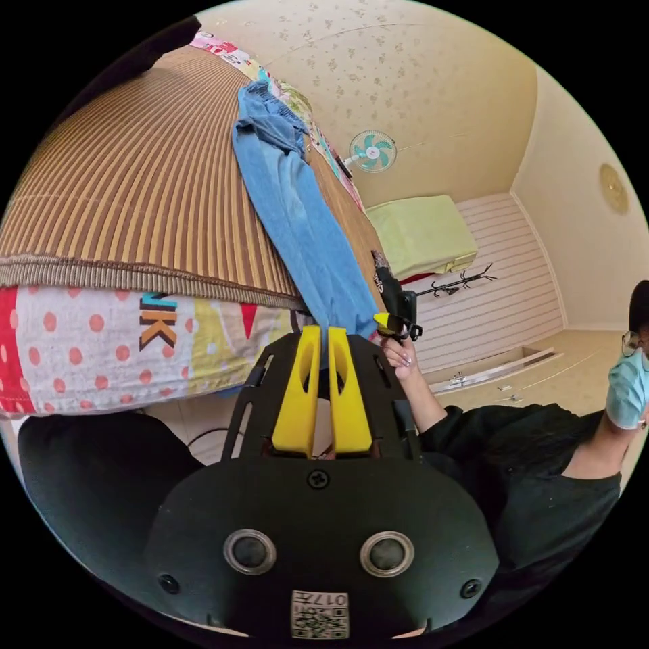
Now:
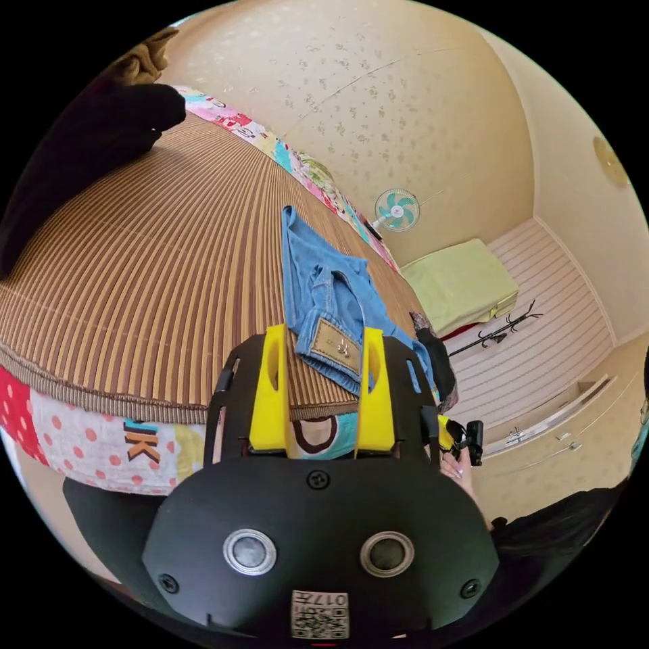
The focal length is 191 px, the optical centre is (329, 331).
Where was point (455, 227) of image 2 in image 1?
[428, 180]
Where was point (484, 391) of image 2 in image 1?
[431, 336]
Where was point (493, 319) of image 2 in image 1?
[448, 272]
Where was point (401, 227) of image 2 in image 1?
[374, 168]
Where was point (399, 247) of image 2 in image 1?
[367, 188]
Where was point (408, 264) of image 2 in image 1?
[374, 207]
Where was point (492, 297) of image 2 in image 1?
[450, 252]
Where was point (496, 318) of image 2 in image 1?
[451, 272]
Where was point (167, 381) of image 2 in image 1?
[186, 257]
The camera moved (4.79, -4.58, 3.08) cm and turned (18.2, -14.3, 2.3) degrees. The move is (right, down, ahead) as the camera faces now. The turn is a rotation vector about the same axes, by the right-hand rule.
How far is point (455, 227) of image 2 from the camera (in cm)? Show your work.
In image 1: (428, 180)
Lens distortion: too large to triangulate
Estimated depth ≈ 182.1 cm
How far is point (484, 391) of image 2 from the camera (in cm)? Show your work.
In image 1: (431, 336)
Lens distortion: too large to triangulate
Estimated depth ≈ 182.3 cm
